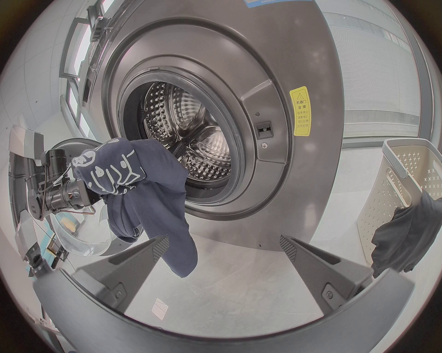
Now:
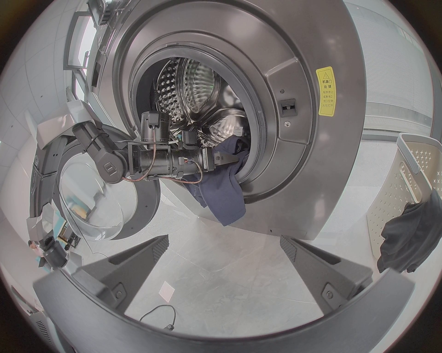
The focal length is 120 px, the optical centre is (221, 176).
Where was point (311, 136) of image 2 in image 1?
[288, 156]
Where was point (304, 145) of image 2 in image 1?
[283, 165]
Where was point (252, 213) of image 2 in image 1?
[241, 228]
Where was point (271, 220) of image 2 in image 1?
[259, 235]
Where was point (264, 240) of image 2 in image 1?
[254, 255]
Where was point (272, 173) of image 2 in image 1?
[254, 192]
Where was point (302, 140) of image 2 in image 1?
[280, 159]
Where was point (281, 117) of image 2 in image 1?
[258, 139]
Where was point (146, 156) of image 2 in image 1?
moved
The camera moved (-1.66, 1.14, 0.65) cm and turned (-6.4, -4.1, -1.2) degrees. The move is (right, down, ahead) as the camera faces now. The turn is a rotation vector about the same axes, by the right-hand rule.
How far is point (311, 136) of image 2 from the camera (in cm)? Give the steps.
In image 1: (288, 156)
Lens distortion: too large to triangulate
Depth ≈ 12.8 cm
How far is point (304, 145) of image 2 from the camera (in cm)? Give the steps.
In image 1: (283, 165)
Lens distortion: too large to triangulate
Depth ≈ 14.2 cm
